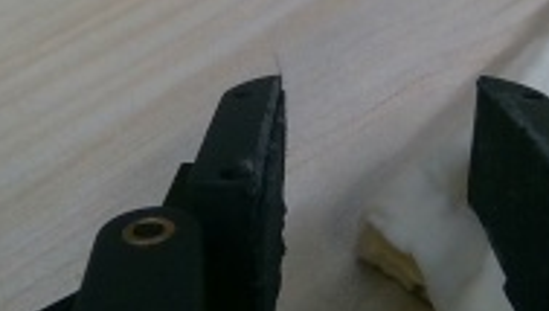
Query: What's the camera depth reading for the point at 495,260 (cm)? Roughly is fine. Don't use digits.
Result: Ten centimetres
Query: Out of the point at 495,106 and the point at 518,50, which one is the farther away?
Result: The point at 518,50
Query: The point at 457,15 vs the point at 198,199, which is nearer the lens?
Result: The point at 198,199
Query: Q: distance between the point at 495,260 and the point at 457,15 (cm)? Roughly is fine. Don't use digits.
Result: Six centimetres
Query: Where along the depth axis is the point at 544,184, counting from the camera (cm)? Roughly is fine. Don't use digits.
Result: Eight centimetres
